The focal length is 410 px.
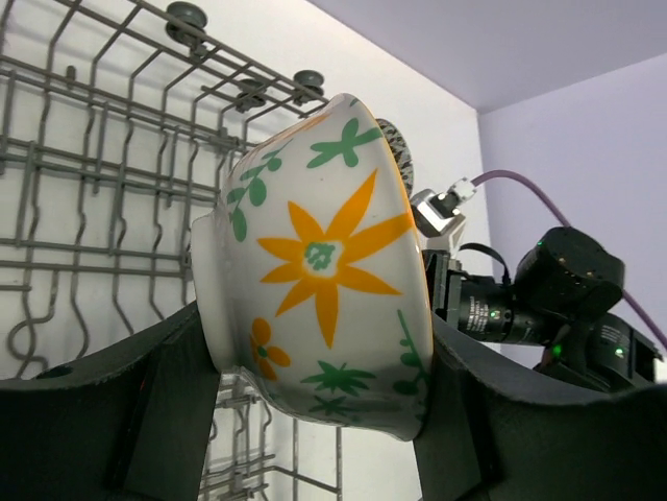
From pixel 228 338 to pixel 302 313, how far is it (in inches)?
1.15

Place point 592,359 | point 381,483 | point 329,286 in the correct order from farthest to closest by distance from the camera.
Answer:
point 381,483 → point 592,359 → point 329,286

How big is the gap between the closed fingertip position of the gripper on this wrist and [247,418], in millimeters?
296

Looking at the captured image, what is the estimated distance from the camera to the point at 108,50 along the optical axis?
33.5cm

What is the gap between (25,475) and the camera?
0.180ft

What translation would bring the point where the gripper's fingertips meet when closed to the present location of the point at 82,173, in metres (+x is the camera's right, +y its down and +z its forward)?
(-0.182, -0.077, 0.155)

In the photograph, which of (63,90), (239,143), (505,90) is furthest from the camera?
(505,90)

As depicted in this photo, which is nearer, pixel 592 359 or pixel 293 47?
pixel 592 359

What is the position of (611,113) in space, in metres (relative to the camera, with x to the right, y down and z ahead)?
(0.542, -0.271, 0.783)

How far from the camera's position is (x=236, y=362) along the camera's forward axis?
0.116 meters

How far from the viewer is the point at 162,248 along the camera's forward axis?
35.3 cm

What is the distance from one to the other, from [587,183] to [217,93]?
0.750m

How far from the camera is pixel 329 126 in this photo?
0.105 metres

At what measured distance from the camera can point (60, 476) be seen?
0.200 feet

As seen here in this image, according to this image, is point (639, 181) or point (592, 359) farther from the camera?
point (639, 181)

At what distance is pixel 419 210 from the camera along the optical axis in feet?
1.208

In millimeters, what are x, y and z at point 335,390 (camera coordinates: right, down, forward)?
(1, 34, 102)

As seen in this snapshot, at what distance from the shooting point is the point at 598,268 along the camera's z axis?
31.6 cm

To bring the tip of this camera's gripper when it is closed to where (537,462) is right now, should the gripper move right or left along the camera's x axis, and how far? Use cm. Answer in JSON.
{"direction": "right", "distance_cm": 3.4}

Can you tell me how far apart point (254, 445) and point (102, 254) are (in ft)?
0.754

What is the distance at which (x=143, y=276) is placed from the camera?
0.339 meters

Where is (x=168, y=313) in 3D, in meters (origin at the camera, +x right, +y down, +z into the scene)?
(-0.142, 0.052, 0.352)

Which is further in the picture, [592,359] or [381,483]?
[381,483]

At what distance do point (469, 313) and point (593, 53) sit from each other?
2.064 feet

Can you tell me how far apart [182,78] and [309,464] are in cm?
41.2

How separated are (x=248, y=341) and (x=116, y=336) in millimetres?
262

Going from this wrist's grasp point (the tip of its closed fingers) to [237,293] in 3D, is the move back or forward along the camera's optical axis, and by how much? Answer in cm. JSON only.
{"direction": "back", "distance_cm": 4.3}
